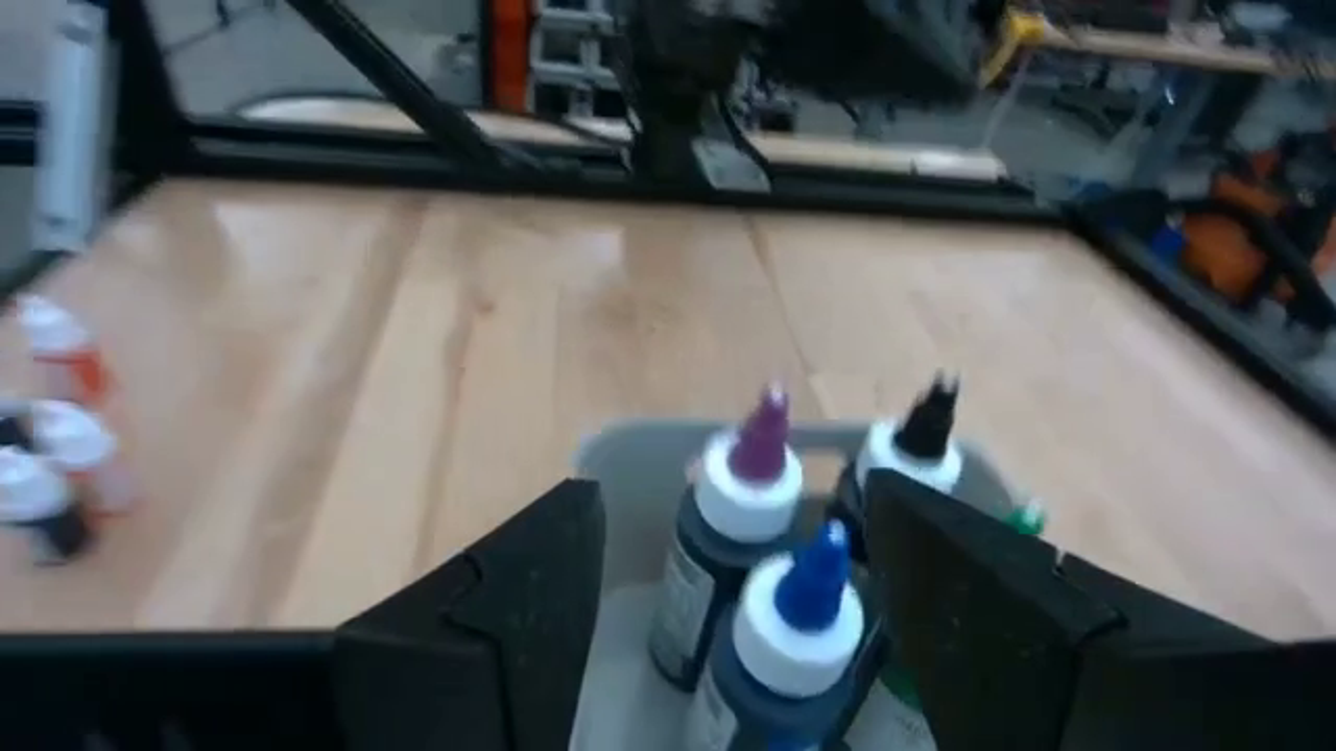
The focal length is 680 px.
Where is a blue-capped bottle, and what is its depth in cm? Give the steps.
Position in the image: (773, 699)
Endpoints: (730, 625), (848, 665)
Span in the image = √((848 − 730)² + (665 − 625)²) = 125 px
True span ≈ 2.7 cm
Distance = focal length × true span / span in the image = 680 × 2.7 / 125 = 14.7 cm
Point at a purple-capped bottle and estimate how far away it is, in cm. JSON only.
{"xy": [740, 503], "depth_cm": 17.4}
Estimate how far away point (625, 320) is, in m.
0.41
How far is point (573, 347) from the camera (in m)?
0.38
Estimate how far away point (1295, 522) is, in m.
0.34
